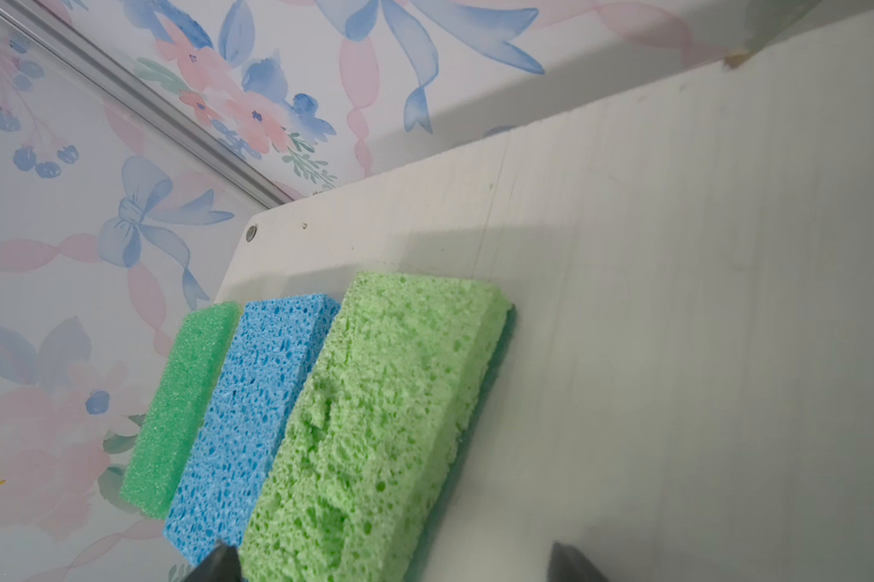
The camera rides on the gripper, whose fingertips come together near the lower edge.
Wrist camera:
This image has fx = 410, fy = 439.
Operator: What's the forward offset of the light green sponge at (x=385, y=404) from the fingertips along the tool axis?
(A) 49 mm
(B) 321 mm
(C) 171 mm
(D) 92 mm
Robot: (A)
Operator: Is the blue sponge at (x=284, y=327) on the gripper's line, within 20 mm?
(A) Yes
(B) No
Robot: (B)
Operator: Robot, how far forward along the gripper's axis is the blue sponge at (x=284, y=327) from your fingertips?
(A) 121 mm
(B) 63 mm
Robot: (A)
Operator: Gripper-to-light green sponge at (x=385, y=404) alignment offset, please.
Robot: 1 mm to the left, then 8 mm up
